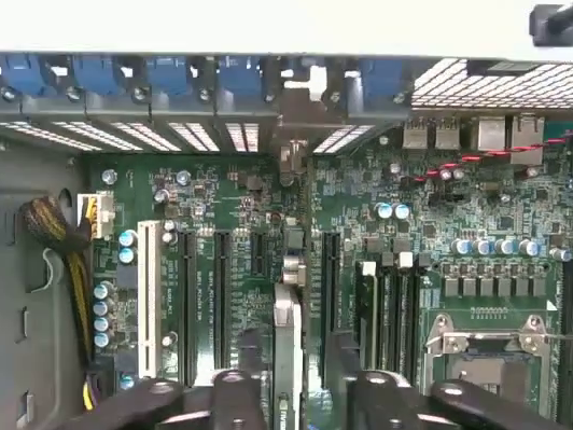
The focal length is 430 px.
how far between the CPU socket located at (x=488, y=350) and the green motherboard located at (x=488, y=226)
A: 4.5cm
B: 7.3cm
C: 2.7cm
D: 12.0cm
B
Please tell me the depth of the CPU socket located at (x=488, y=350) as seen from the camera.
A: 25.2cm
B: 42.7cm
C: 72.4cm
A
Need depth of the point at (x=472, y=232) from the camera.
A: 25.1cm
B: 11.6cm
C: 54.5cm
A
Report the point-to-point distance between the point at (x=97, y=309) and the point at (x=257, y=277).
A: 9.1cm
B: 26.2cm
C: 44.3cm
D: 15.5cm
A
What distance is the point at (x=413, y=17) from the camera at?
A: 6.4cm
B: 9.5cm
B
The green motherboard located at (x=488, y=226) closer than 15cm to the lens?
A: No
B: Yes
A
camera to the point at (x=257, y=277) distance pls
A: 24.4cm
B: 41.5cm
A
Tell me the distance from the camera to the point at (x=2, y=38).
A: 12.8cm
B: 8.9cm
B
